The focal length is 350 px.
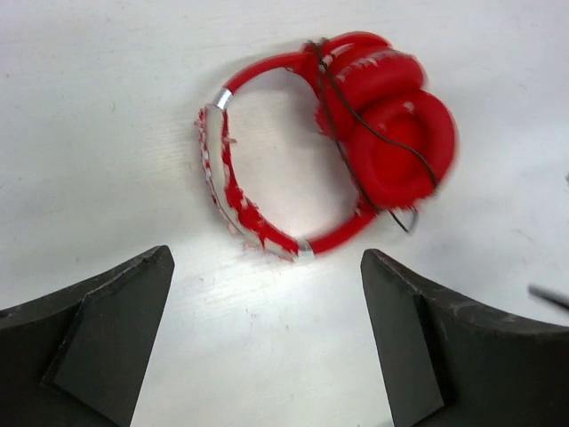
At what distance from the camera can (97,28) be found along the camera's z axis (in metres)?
0.265

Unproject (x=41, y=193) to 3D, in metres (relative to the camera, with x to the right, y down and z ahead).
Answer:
(-0.176, -0.017, 0.257)

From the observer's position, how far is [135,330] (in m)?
0.115

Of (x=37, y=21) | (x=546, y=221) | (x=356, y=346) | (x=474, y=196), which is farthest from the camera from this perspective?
(x=546, y=221)

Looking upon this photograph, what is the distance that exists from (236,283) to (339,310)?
10.4cm

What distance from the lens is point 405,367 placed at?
0.322 ft

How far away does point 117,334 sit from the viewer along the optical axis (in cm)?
10.2

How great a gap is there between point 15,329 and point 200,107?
9.97 inches

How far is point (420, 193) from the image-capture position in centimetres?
27.1

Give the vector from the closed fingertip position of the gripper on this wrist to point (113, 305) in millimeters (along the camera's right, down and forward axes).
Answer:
(-42, 9, -50)

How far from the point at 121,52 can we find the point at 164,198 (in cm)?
11.9

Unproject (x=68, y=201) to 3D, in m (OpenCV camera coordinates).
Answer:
(-0.158, -0.012, 0.263)

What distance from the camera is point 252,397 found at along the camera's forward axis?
31.0 centimetres

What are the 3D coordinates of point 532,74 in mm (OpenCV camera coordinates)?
(298, -166, 402)

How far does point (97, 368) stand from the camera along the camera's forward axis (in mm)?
91

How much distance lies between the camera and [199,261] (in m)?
0.293

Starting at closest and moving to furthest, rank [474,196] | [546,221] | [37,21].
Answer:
[37,21] < [474,196] < [546,221]

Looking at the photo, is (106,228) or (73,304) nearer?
(73,304)

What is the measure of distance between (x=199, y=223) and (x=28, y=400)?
8.96 inches

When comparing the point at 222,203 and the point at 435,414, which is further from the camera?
the point at 222,203

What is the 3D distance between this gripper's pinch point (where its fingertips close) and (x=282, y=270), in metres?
0.170

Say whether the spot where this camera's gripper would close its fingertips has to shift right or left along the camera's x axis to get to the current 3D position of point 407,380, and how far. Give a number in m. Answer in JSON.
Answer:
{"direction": "right", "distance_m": 0.042}

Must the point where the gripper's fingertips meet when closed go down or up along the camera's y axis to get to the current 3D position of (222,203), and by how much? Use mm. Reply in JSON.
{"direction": "up", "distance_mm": 27}

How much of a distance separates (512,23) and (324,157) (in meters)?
0.283

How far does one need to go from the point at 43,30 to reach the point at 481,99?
0.416 metres

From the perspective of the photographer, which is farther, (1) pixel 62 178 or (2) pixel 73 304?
(1) pixel 62 178

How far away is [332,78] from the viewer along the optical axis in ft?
0.824
